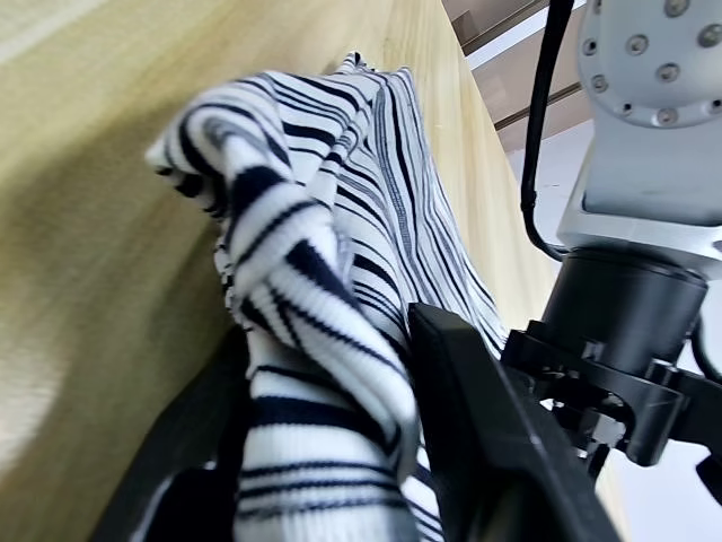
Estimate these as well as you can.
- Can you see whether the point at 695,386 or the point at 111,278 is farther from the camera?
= point at 695,386
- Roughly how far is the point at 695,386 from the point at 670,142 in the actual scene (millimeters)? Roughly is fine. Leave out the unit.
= 85
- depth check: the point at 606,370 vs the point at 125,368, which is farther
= point at 606,370
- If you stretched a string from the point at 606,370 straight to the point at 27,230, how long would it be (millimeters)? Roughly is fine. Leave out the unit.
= 165
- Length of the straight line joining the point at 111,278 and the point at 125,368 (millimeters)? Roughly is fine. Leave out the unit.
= 20
